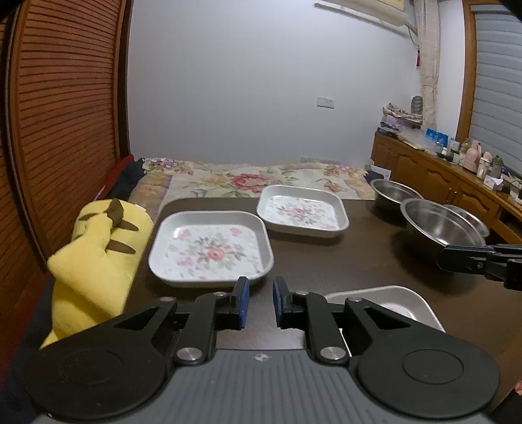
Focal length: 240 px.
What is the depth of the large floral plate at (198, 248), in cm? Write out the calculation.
Actual size ≈ 14.9 cm
Edge pixels: (151, 249), (271, 248)
Size in pixels = √((271 − 151)² + (249 − 248)²) = 120 px
Depth = focal length × actual size / size in pixels = 240 × 14.9 / 120 = 29.8 cm
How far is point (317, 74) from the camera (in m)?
1.790
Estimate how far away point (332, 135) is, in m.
2.116
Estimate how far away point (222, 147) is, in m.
2.063
